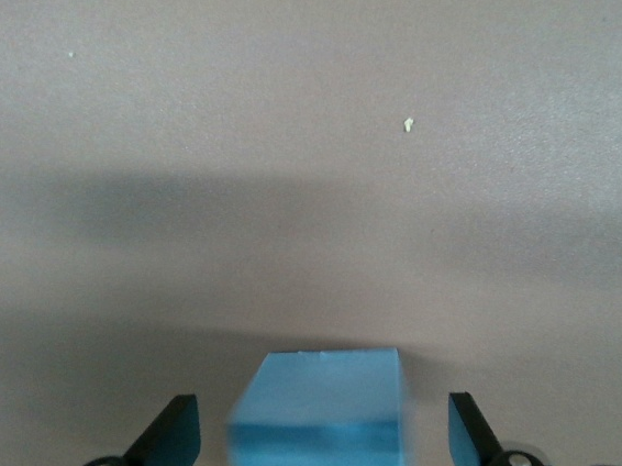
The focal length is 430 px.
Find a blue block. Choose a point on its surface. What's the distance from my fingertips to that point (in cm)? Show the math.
Where the fingertips would meet: pixel (324, 402), depth ~ 16.4 cm
Blue block: pixel (319, 439), depth ~ 13.8 cm
Forward = object depth - fingertip depth = 13.8 - 16.4 = -2.6 cm
Right of the fingertips ~ 0.0 cm
Down from the fingertips ~ 0.3 cm
Straight-line distance = sqrt(forward**2 + right**2 + down**2) = sqrt((-2.6)**2 + 0.0**2 + 0.3**2) = 2.6 cm
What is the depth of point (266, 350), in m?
0.201
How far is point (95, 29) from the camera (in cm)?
17.9
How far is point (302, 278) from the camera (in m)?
0.194
